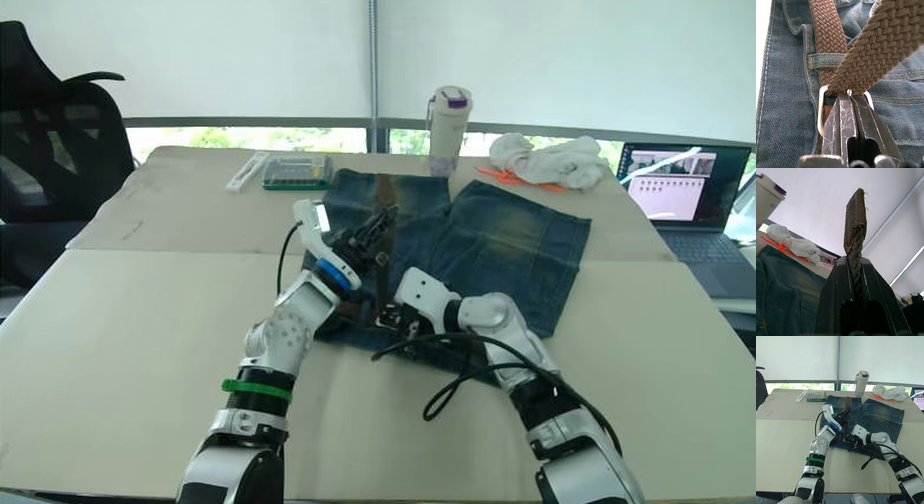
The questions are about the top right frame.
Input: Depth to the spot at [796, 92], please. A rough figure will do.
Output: Roughly 11cm.
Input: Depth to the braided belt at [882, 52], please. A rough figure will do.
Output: Roughly 7cm.
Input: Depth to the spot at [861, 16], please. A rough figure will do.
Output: Roughly 17cm.
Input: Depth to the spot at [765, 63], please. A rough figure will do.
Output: Roughly 11cm.
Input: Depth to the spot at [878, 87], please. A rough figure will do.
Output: Roughly 12cm.
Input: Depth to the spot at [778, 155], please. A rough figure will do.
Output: Roughly 9cm.
